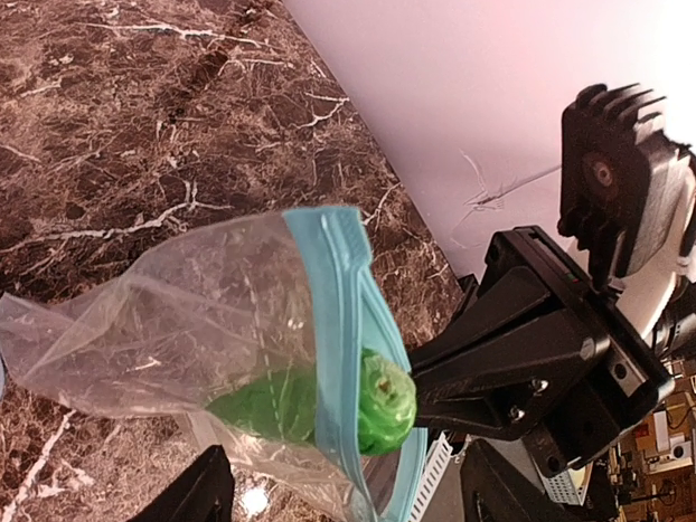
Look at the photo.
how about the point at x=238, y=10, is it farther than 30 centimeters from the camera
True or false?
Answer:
True
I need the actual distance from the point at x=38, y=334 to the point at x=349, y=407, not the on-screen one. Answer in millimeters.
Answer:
Roughly 240 millimeters
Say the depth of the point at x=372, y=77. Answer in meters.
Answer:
Roughly 0.673 meters
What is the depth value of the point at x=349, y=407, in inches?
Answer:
Roughly 3.7 inches
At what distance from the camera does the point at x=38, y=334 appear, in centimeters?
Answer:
Roughly 20.2 centimeters
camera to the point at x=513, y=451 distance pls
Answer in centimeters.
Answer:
Roughly 62.6 centimeters
